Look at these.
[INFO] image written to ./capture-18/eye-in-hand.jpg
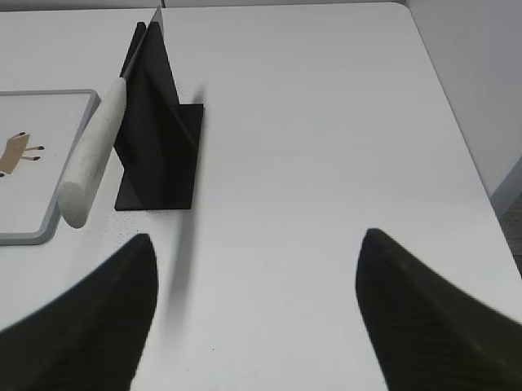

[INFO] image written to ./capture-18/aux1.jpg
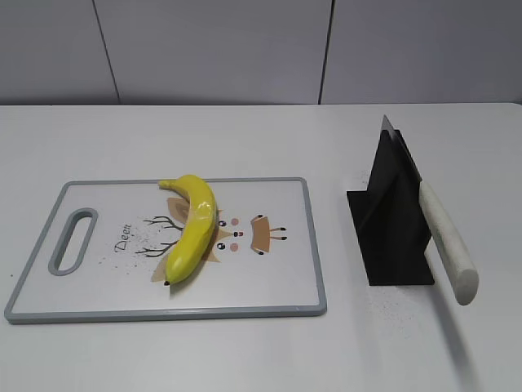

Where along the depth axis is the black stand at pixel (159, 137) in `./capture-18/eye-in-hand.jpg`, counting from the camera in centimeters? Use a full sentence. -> The black stand at pixel (159, 137) in `./capture-18/eye-in-hand.jpg` is at a depth of 40.8 centimeters.
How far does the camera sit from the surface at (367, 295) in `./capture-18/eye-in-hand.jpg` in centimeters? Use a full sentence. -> The depth of the surface at (367, 295) in `./capture-18/eye-in-hand.jpg` is 11.2 centimeters.
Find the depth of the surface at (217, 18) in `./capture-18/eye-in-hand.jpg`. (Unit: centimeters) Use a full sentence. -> Seen from the camera, the surface at (217, 18) in `./capture-18/eye-in-hand.jpg` lies at a depth of 62.2 centimeters.
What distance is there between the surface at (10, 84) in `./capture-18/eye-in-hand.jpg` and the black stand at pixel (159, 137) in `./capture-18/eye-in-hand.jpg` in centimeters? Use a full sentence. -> The 3D distance between the surface at (10, 84) in `./capture-18/eye-in-hand.jpg` and the black stand at pixel (159, 137) in `./capture-18/eye-in-hand.jpg` comes to 28.0 centimeters.
